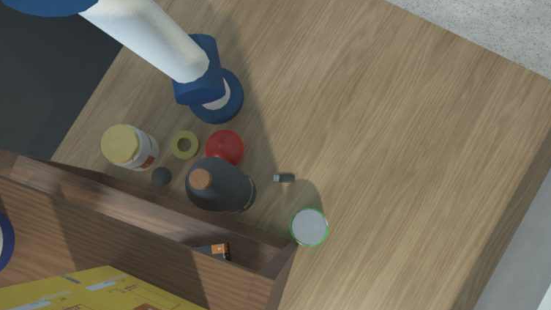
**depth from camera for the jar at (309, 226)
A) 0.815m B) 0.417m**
A

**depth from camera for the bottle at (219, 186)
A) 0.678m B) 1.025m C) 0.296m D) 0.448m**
A

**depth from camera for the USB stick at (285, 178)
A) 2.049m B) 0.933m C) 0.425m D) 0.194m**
B

